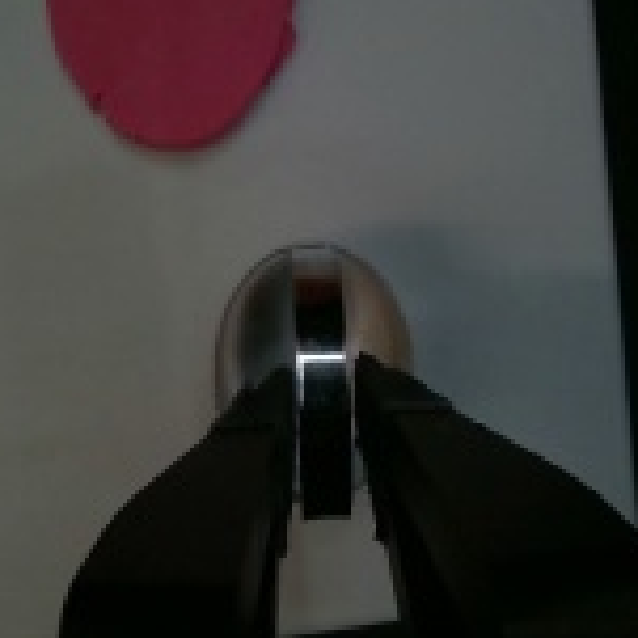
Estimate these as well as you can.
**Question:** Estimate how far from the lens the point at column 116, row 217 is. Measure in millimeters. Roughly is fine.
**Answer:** ~212 millimeters

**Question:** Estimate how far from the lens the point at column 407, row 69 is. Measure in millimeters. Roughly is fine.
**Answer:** ~211 millimeters

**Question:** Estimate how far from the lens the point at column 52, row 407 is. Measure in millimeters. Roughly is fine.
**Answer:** ~214 millimeters

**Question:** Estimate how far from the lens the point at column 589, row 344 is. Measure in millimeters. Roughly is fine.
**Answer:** ~212 millimeters

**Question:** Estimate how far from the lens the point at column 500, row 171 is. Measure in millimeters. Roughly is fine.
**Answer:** ~211 millimeters

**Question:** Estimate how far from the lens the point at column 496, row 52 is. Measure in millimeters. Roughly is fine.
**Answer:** ~211 millimeters

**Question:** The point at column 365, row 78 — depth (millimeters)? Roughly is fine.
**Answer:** ~211 millimeters

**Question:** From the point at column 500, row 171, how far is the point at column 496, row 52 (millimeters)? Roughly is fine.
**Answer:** ~28 millimeters

